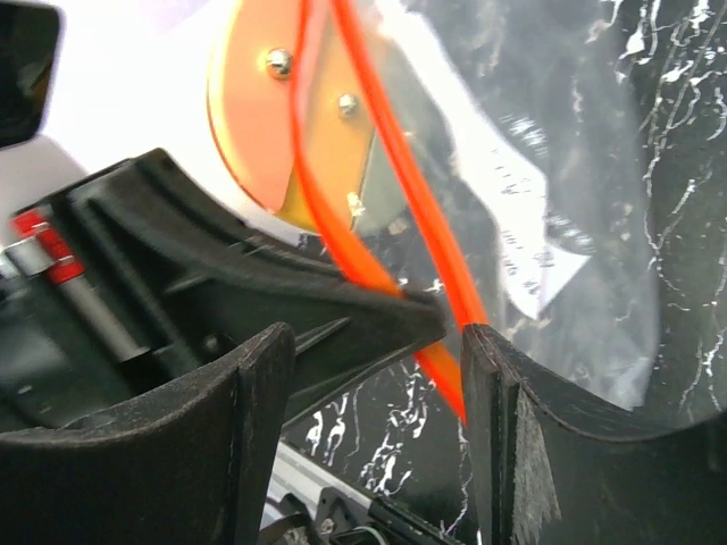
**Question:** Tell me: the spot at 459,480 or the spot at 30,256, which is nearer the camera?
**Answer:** spot at 30,256

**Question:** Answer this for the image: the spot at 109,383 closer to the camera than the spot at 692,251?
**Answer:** yep

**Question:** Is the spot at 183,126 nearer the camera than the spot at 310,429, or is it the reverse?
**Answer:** spot at 183,126

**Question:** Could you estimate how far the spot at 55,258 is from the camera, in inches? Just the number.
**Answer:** 5.3

